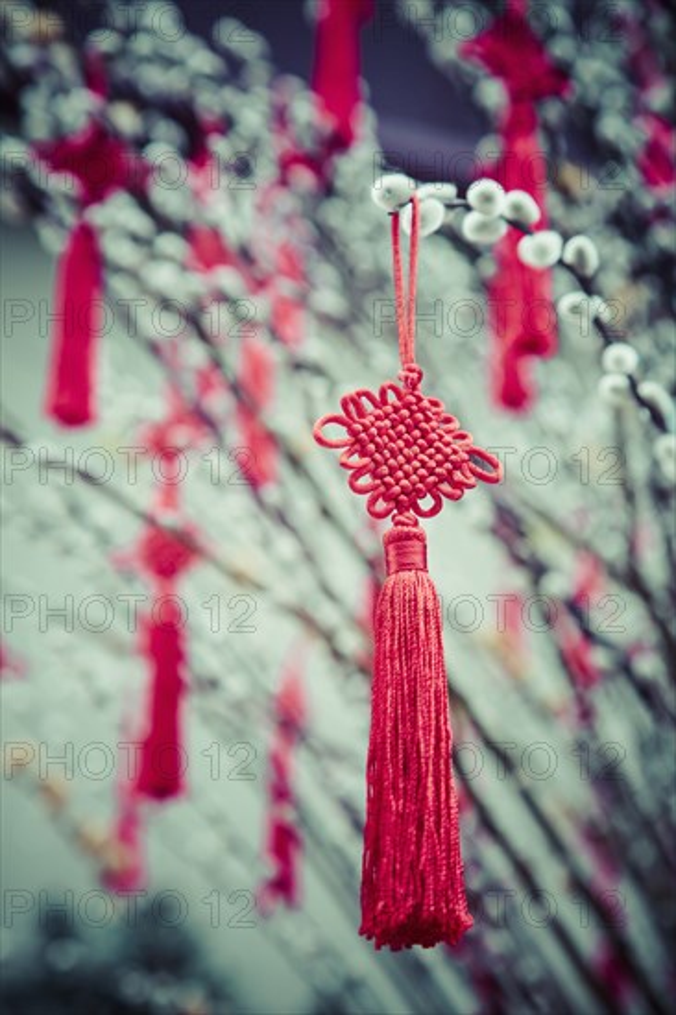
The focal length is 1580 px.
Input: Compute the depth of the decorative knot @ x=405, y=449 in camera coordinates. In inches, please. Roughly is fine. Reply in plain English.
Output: Approximately 20 inches.
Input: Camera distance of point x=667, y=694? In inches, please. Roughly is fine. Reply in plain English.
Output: Roughly 26 inches.
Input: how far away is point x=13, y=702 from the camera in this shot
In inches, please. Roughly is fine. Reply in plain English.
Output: I'd estimate 26 inches.
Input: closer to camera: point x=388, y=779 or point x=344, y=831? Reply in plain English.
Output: That's point x=388, y=779.
